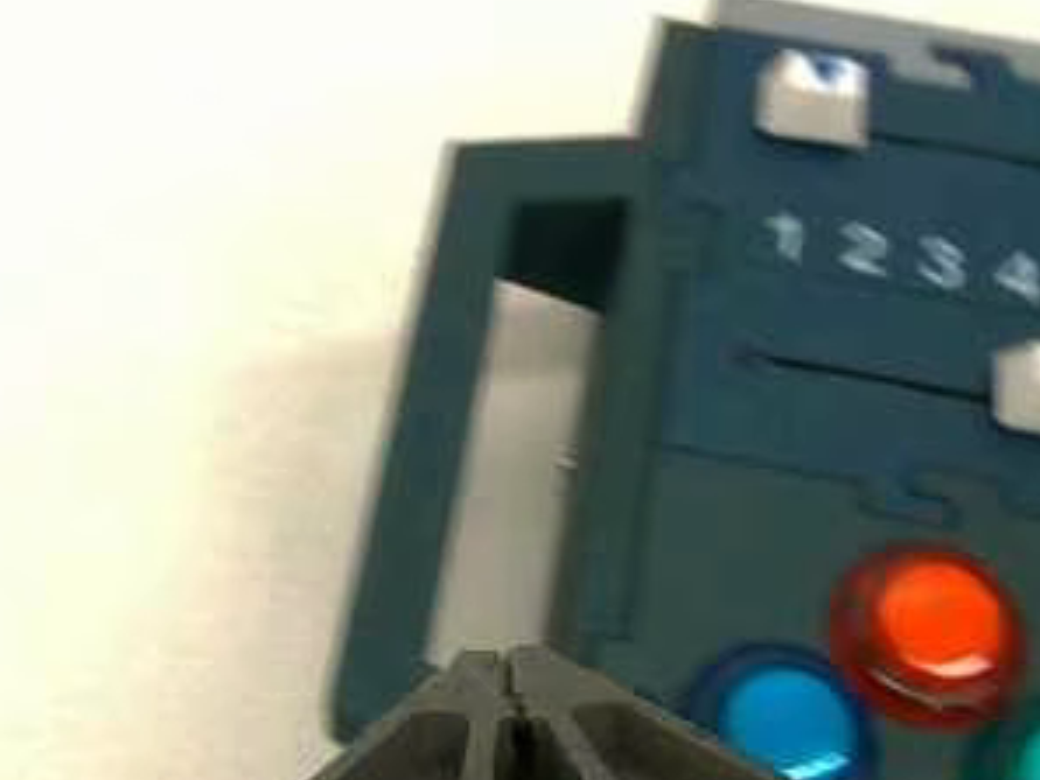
Can you confirm whether the red button is narrower than 2 centimetres? True or false?
false
With the wrist camera held in place, toward which side should the red button be moved to centre it horizontally in the image?
left
